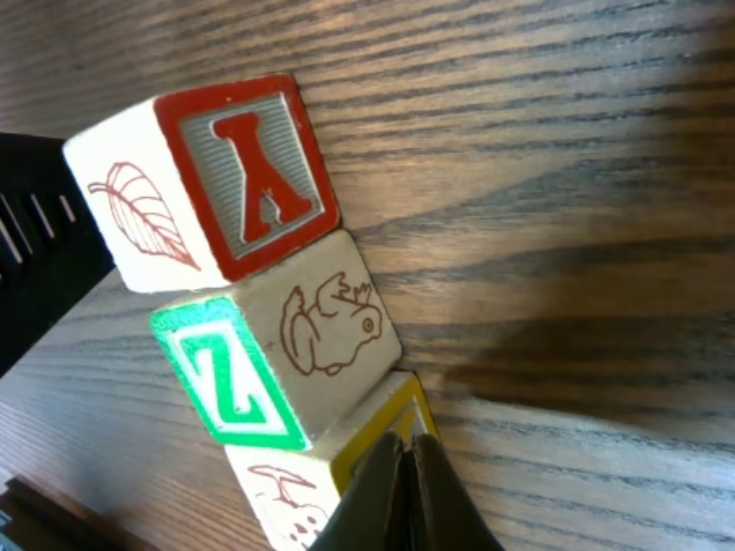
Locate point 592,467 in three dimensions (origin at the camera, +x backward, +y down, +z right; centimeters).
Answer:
(-9.5, 3.6, 4.2)

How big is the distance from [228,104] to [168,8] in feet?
0.13

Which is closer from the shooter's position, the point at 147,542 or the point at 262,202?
the point at 262,202

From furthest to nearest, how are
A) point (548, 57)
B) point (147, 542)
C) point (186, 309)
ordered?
point (147, 542)
point (186, 309)
point (548, 57)

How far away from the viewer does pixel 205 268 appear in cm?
8.4

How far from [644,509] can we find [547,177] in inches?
2.50

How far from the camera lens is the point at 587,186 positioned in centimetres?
7.4

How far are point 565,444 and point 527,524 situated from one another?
0.03 m

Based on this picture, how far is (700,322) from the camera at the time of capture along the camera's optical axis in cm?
7.3

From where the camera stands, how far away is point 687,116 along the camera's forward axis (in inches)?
2.49

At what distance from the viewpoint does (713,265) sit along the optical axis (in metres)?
0.07

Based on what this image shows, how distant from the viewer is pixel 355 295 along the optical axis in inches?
4.03

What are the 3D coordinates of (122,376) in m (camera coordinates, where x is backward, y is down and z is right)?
(-0.203, 0.037, -0.091)

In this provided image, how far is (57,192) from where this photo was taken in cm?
11.0

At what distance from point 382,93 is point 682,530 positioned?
92mm

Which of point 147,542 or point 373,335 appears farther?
point 147,542

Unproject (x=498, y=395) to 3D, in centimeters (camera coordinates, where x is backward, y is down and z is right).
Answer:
(-10.1, 2.3, 2.5)

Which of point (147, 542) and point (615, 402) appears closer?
point (615, 402)

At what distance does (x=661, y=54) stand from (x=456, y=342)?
0.195ft

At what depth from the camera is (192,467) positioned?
202 mm

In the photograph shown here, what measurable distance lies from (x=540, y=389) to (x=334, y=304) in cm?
4.1

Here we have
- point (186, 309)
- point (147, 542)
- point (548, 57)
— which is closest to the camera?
point (548, 57)

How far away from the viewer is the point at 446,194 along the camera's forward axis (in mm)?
89
